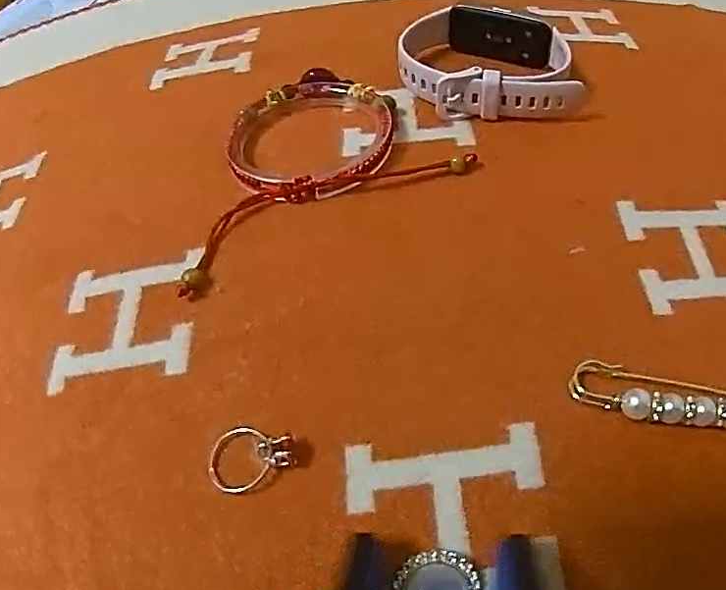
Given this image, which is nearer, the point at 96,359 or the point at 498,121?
the point at 96,359

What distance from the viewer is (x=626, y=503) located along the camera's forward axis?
123mm

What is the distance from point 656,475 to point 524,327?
0.169ft

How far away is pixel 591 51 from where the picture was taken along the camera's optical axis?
0.24m

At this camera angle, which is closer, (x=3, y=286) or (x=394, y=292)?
(x=394, y=292)

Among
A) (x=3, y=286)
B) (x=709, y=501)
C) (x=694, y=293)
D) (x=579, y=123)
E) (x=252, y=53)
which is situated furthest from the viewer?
(x=252, y=53)

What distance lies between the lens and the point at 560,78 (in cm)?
20.2

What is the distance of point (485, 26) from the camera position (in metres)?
0.23

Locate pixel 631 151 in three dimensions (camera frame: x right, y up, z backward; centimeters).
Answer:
(9.3, 5.4, -19.7)

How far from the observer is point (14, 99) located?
0.27m

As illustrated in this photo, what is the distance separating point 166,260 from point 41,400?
2.22 inches

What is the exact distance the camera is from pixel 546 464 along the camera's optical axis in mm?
131

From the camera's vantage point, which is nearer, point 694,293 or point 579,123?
point 694,293

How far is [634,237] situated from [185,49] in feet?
0.72

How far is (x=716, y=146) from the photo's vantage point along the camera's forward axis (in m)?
0.20

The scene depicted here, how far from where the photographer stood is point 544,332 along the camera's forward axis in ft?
0.50

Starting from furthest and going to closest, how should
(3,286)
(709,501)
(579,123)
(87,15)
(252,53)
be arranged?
(87,15) > (252,53) > (579,123) > (3,286) > (709,501)

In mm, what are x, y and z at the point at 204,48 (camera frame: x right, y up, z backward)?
(-77, 120, -266)

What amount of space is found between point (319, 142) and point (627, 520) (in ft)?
0.51

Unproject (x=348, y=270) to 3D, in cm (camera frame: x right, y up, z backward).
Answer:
(-0.4, 0.7, -17.1)

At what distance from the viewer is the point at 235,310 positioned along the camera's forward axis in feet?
0.55

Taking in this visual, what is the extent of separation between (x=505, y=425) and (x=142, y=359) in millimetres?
99

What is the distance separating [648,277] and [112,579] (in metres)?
0.17
